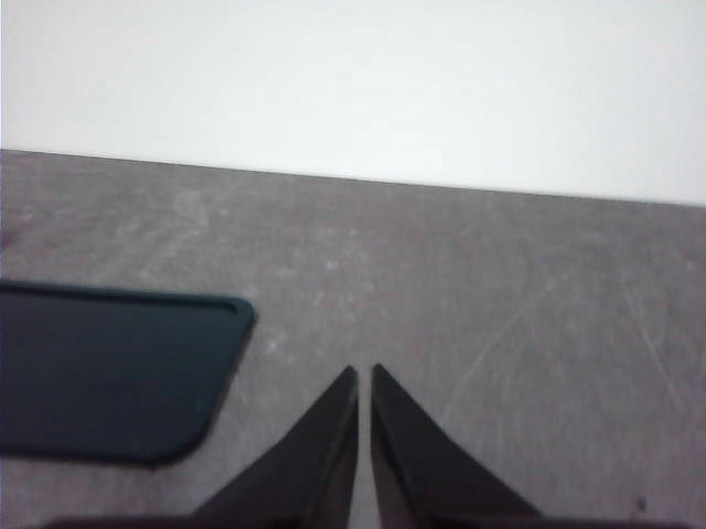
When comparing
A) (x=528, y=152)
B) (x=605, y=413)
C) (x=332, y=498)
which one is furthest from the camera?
(x=528, y=152)

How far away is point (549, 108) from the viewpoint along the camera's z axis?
2.200 ft

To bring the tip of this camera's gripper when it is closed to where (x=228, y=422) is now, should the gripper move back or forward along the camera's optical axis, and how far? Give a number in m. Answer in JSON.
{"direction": "forward", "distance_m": 0.171}

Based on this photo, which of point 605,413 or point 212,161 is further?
point 212,161

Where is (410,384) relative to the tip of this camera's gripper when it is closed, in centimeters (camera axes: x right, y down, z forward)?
(3.2, 5.2, 21.1)

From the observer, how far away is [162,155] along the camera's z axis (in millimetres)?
729

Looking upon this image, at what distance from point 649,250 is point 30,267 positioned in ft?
2.058

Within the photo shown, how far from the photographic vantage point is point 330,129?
0.700 meters

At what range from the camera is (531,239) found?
22.52 inches

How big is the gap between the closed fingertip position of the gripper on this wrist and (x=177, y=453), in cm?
19.0

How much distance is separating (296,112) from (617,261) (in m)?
0.448

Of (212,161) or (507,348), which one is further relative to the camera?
(212,161)

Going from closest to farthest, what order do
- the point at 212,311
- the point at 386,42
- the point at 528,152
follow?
1. the point at 212,311
2. the point at 386,42
3. the point at 528,152

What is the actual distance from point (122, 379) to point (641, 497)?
30.8cm

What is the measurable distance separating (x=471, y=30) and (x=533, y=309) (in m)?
0.394

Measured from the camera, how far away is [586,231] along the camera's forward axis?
1.986ft

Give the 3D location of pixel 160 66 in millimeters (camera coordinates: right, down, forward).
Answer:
(-271, -265, 673)

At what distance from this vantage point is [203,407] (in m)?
0.297

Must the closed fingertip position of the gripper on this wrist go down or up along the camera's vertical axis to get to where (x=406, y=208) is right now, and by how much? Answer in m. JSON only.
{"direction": "up", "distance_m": 0.099}

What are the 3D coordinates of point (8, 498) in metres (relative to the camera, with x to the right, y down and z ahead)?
(-0.171, 0.115, 0.239)

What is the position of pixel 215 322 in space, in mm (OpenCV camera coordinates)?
(-110, 45, 376)

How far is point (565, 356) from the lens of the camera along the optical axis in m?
0.375

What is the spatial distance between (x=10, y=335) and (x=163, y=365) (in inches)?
4.55

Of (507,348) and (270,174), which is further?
(270,174)

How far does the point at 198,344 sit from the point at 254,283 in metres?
0.097

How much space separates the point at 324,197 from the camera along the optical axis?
64.3 centimetres

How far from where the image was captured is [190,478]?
258 millimetres
